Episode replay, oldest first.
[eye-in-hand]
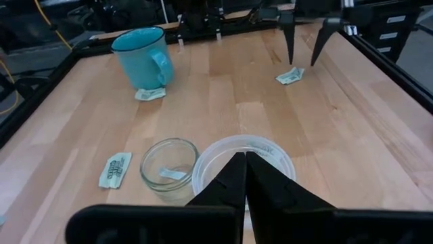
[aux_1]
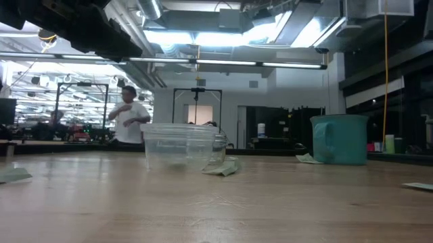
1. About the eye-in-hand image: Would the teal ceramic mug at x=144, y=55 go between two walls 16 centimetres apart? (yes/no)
Yes.
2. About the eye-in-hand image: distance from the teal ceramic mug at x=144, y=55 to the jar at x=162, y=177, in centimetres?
Looks like 23.4 centimetres.
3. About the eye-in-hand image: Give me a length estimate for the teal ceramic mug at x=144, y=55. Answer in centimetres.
Roughly 13.0 centimetres.
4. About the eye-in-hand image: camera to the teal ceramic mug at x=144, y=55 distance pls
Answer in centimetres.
The depth is 40.2 centimetres.
